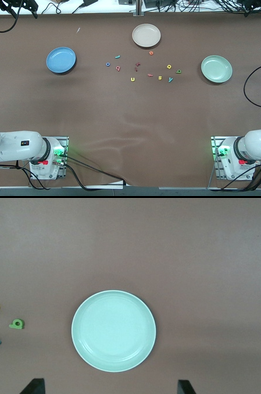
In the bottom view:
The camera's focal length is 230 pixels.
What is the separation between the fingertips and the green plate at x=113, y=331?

15.2in

